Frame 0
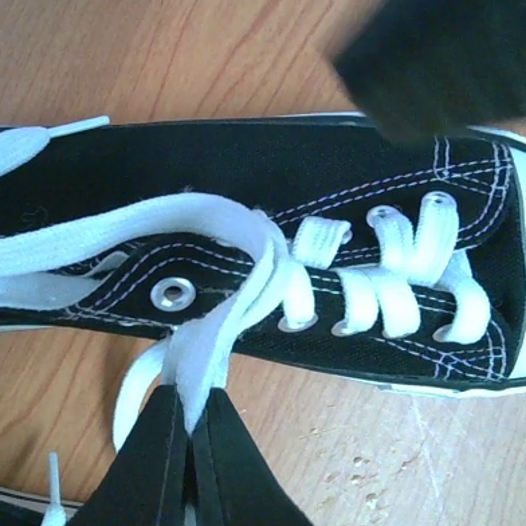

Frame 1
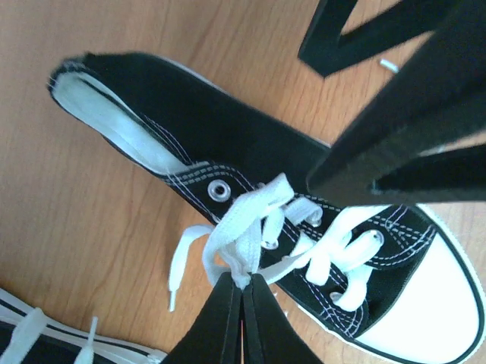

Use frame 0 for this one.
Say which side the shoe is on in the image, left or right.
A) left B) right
B)
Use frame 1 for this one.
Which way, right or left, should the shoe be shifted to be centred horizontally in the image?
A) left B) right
A)
